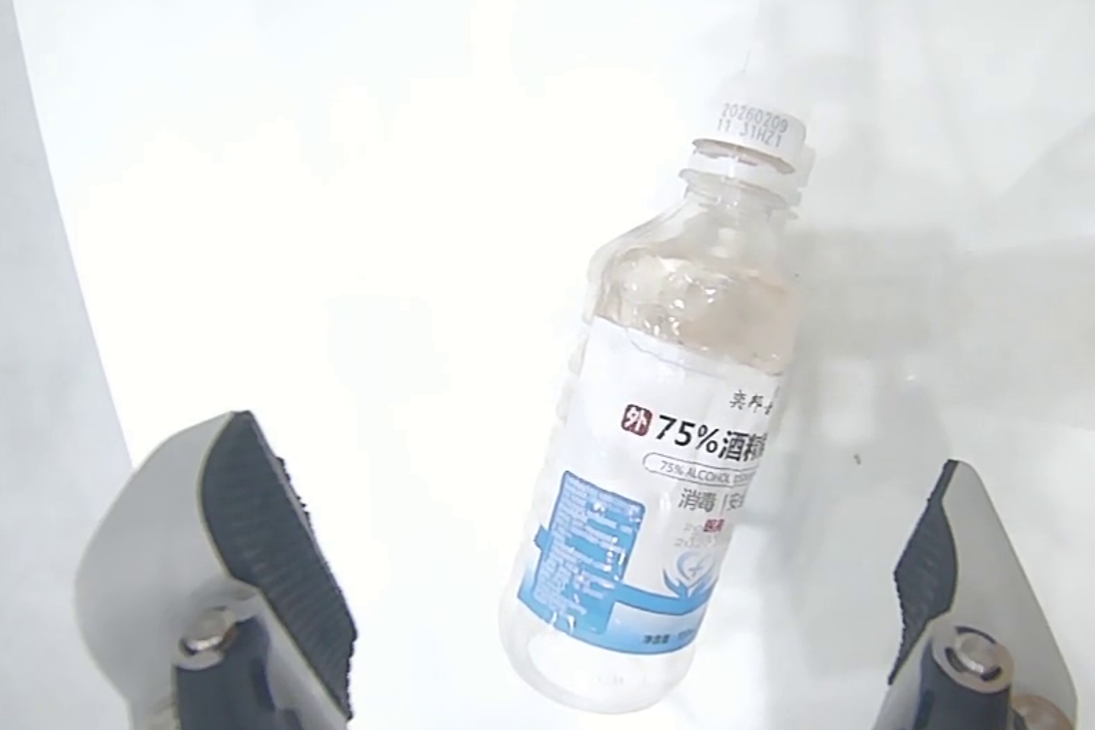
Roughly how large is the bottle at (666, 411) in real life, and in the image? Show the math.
Physical size ≈ 17.3 cm
Edge pixels: (587, 710), (748, 104)
Size in the image = √((748 - 587)² + (710 - 104)²) = 627 px
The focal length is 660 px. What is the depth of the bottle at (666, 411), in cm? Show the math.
Depth = focal length × physical size / size in the image = 660 × 17.3 / 627 = 18.2 cm
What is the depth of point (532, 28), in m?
0.21
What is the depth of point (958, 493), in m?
0.12
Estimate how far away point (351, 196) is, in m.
0.23
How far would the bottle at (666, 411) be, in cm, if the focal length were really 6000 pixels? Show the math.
Depth = focal length × physical size / size in the image = 6000 × 17.3 / 627 = 165.6 cm
